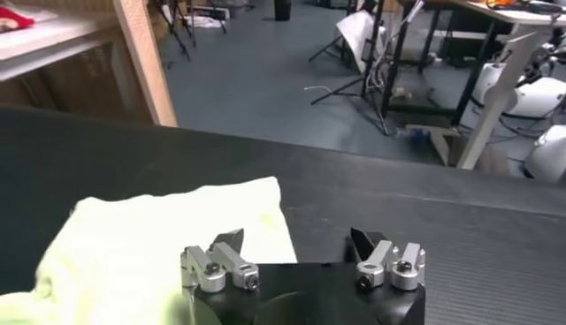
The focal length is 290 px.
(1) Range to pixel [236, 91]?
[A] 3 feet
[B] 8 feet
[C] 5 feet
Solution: B
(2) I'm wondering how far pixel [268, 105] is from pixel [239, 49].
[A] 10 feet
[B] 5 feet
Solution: B
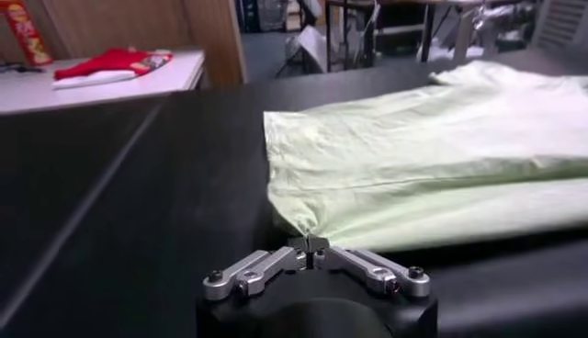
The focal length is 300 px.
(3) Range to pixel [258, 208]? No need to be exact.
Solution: 1 foot
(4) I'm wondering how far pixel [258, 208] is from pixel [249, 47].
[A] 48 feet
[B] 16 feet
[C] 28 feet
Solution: B
